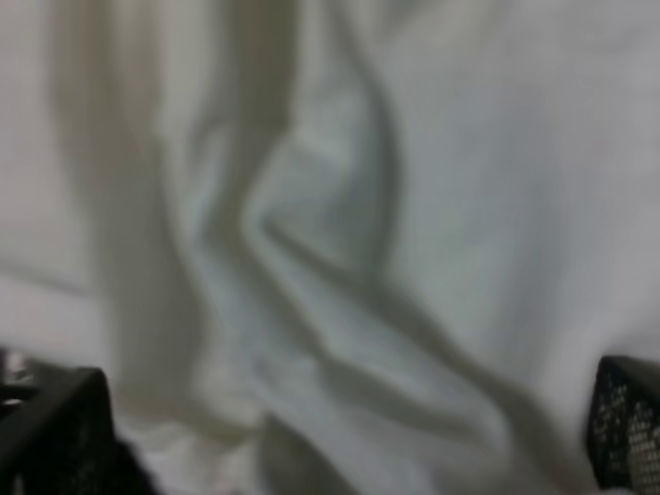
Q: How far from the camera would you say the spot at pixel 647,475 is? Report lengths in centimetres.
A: 10.3 cm
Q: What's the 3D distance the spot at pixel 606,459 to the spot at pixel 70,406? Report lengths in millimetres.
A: 95 mm
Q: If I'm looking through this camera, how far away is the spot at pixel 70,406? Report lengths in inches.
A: 3.9 in
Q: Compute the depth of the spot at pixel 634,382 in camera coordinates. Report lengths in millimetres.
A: 106 mm
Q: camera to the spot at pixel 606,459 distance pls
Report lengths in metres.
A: 0.117 m
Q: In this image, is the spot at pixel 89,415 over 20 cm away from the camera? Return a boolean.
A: false
